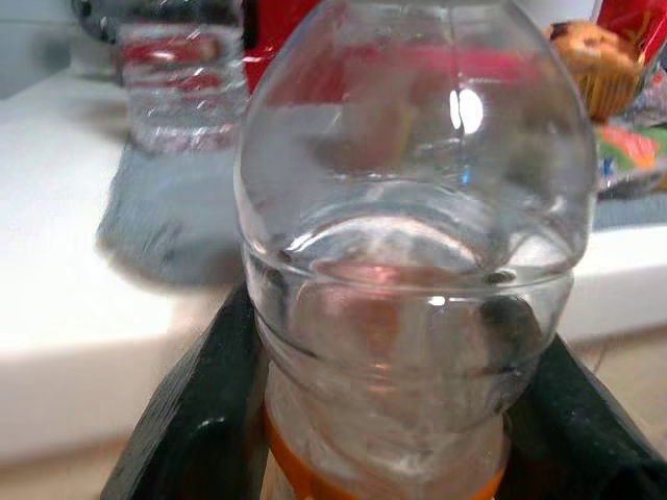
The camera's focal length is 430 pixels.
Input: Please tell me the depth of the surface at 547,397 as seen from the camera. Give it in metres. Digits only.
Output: 0.06
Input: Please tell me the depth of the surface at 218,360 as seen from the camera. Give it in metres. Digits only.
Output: 0.07
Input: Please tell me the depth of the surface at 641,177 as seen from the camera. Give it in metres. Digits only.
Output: 0.21
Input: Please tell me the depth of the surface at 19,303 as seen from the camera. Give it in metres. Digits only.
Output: 0.13
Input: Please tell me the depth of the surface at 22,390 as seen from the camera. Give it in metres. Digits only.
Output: 0.11
